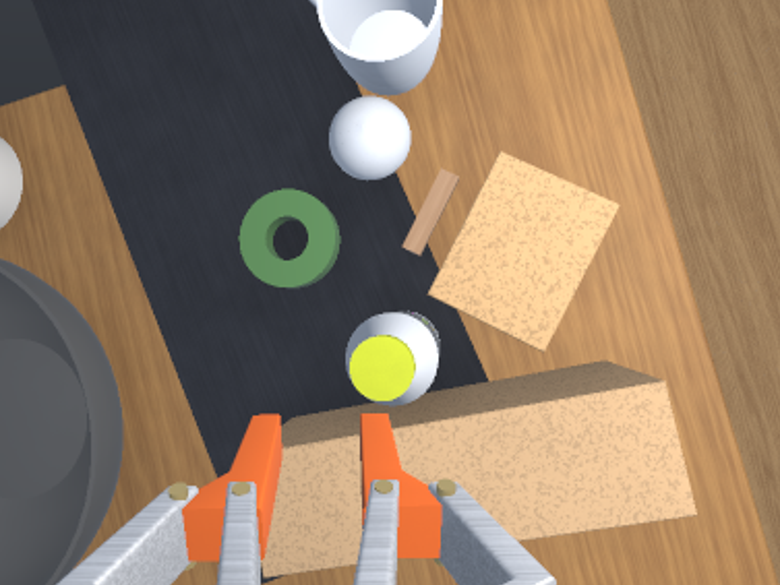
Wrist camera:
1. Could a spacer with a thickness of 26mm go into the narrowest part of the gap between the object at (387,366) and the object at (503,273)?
Nope
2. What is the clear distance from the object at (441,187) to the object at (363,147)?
Approximately 26mm
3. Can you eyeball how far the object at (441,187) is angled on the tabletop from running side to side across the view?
Approximately 63°
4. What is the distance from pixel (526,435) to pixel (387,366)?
Approximately 88mm
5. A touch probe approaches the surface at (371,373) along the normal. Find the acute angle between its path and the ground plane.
Approximately 90°
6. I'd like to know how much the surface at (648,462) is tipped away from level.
Approximately 0°
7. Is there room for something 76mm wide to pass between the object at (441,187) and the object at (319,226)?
Nope
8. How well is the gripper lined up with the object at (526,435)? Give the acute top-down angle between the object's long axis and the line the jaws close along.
Approximately 11°
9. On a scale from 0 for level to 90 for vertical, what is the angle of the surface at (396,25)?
Approximately 0°
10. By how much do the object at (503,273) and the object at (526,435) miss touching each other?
Approximately 17mm
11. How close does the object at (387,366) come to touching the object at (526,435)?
Approximately 11mm
